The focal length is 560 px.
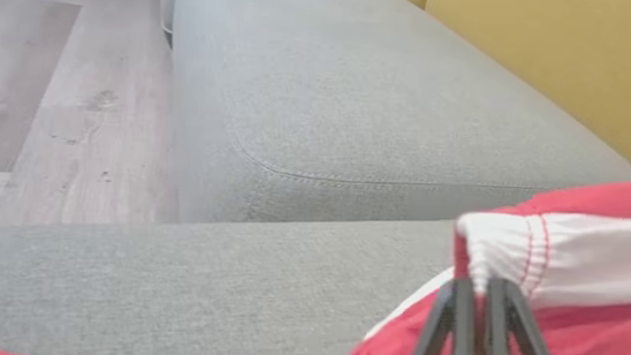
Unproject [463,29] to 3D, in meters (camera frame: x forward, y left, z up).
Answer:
(1.368, -0.353, 0.360)

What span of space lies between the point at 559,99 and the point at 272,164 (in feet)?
2.068

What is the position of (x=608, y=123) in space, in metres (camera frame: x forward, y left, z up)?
(0.836, -0.461, 0.094)

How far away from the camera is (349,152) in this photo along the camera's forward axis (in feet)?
1.931

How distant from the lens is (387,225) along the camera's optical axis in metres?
0.405

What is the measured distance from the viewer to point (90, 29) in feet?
6.442

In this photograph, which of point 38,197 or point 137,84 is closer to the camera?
point 38,197

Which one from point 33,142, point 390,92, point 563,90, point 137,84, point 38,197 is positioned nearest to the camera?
point 390,92

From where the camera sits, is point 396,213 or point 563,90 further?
point 563,90

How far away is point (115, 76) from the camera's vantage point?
64.42 inches

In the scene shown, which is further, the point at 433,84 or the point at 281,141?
the point at 433,84

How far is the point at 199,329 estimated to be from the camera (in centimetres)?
28.1

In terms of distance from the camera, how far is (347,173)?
0.572m

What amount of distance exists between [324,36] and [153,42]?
1.186m

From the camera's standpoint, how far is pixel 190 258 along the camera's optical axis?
1.125 feet

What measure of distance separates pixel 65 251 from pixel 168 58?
156.5 cm

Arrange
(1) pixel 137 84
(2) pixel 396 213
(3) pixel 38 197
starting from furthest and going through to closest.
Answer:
(1) pixel 137 84
(3) pixel 38 197
(2) pixel 396 213

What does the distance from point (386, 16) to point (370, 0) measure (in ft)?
0.482

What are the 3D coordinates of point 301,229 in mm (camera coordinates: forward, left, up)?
(387, 8, -35)

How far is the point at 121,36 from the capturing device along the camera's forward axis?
1958 millimetres

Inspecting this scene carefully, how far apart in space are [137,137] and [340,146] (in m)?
0.839

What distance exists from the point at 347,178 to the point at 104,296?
304 millimetres

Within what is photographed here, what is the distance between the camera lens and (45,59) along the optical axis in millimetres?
1671
